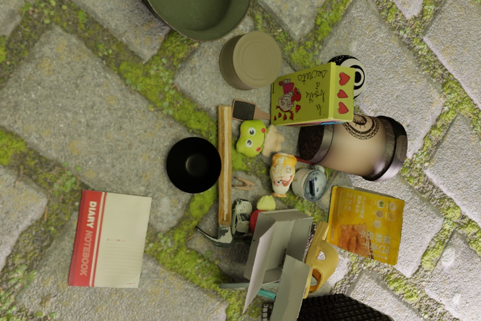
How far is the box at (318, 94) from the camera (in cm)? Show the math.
Endpoints: (270, 94), (353, 94)
True size ≈ 18.8 cm
Apparent size = 353 - 270 = 83 px
Focal length ≈ 460 px
Distance from the camera = focal length × true size / apparent size = 460 × 18.8 / 83 = 104.2 cm
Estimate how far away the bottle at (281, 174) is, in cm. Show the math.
Endpoints: (285, 153), (278, 197)
True size ≈ 10.9 cm
Apparent size = √((285 - 278)² + (197 - 153)²) = 45 px
Distance from the camera = focal length × true size / apparent size = 460 × 10.9 / 45 = 111.4 cm
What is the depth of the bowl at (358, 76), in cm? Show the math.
Endpoints: (335, 56), (361, 93)
True size ≈ 11.6 cm
Apparent size = √((361 - 335)² + (93 - 56)²) = 45 px
Distance from the camera = focal length × true size / apparent size = 460 × 11.6 / 45 = 118.6 cm
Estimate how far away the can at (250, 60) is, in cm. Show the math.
Endpoints: (218, 60), (282, 60)
True size ≈ 14.5 cm
Apparent size = 282 - 218 = 64 px
Distance from the camera = focal length × true size / apparent size = 460 × 14.5 / 64 = 104.2 cm
